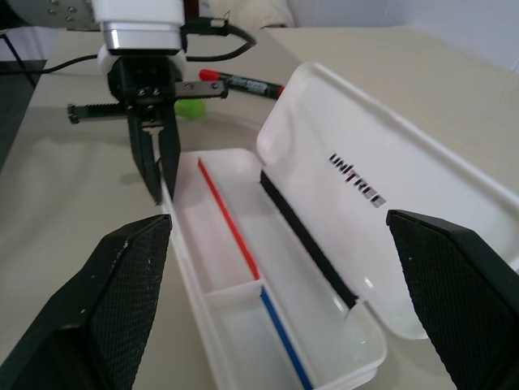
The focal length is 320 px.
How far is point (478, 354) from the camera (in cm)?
6.2
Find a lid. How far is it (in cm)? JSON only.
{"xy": [345, 160], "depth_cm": 19.9}
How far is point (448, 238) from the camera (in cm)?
7.2
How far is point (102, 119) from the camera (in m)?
0.245
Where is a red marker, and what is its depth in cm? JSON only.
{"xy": [256, 87], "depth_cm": 40.3}
